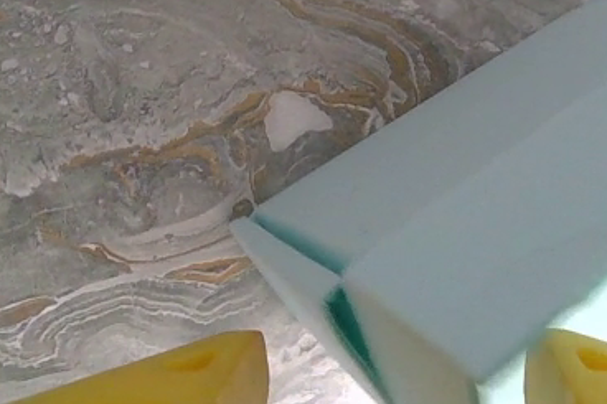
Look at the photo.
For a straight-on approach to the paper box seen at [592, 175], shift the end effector 4 centimeters to the right and 1 centimeter up.
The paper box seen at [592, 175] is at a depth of 12 centimeters.
